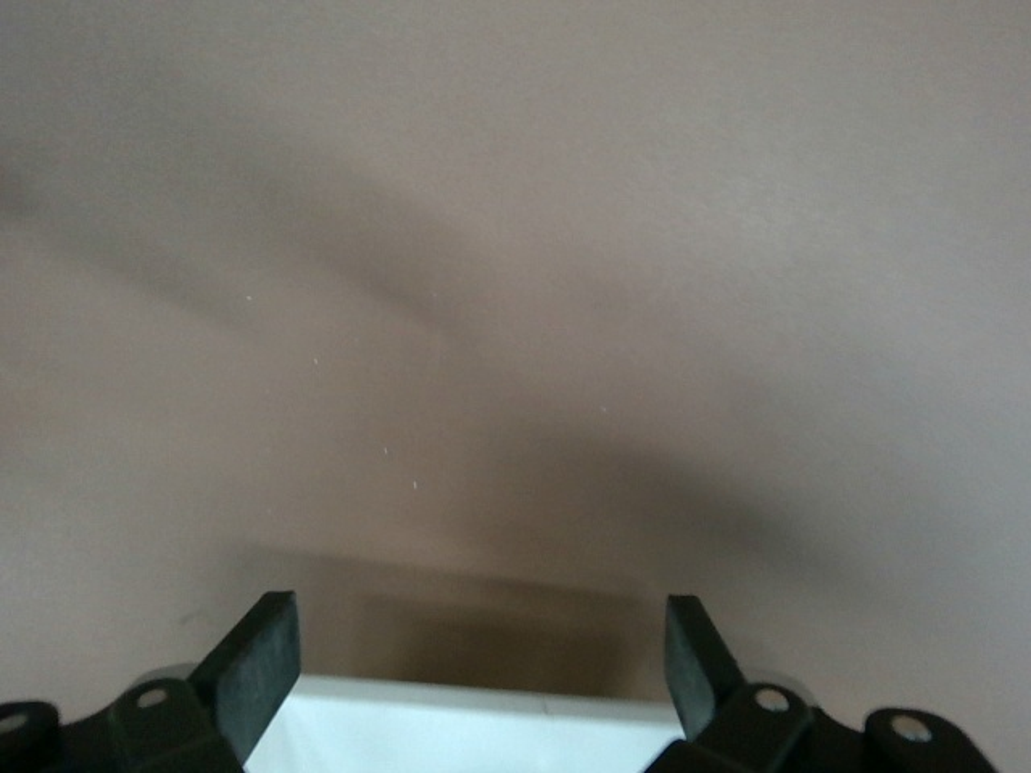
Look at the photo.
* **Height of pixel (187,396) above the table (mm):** 0
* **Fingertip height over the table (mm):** 163
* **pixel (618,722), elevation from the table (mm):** 75
